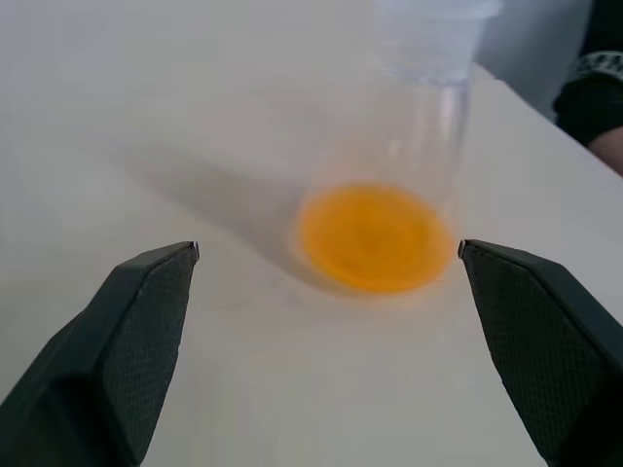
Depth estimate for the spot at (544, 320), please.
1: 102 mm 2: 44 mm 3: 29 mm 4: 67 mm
4
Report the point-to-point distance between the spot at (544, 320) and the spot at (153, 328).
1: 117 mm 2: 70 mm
2
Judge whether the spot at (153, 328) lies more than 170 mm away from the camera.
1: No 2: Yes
1
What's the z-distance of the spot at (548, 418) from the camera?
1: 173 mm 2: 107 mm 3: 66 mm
3
